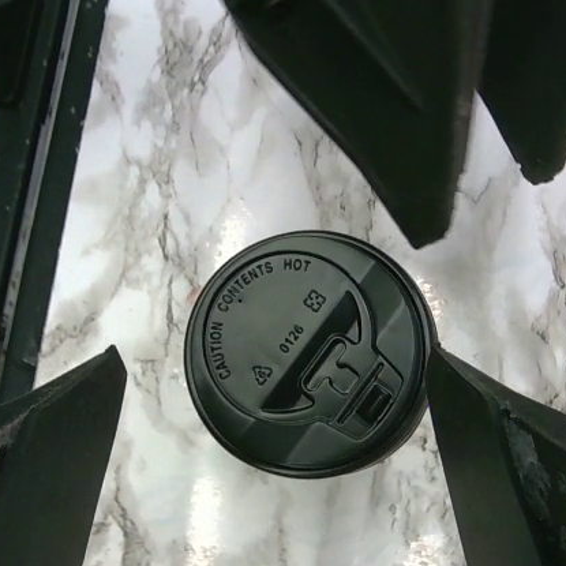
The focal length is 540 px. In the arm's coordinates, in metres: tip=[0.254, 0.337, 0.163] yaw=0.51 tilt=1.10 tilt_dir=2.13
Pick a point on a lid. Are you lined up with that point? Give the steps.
Lid: pixel (310, 338)
Where the gripper would land if lowered vertically: (284, 377)
Error right in the picture ≈ 0.008 m
Error up in the picture ≈ 0.013 m
Picture right, in the arm's axes = (cos(yaw), sin(yaw)) = (cos(0.51), sin(0.51)) = (0.873, 0.488)
Picture up, in the arm's axes = (-sin(yaw), cos(yaw)) = (-0.488, 0.873)
Move = error right × picture right + error up × picture up = 0.008 × (0.873, 0.488) + 0.013 × (-0.488, 0.873) = (0.001, 0.015) m
Target = tip + move = (0.254, 0.337) + (0.001, 0.015) = (0.255, 0.352) m
Distance to move = √(0.001² + 0.015²) = 0.015 m
Lined up (within 0.02 m)? 0.015 < 0.02, so yes
